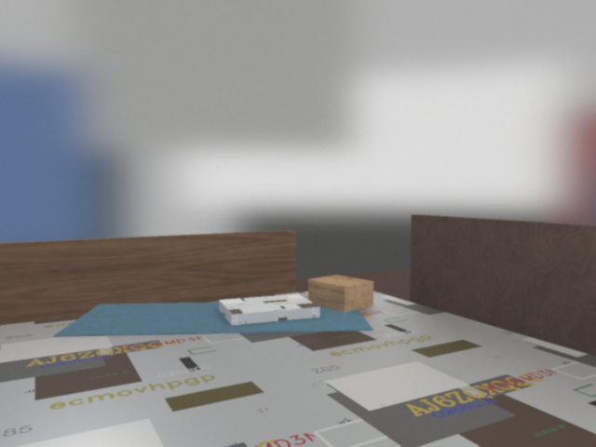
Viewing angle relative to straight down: 86 deg
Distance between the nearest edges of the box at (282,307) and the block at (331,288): 2 cm
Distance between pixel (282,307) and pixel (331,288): 12 cm
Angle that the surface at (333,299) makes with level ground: 90 deg
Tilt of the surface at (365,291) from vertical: 0 deg
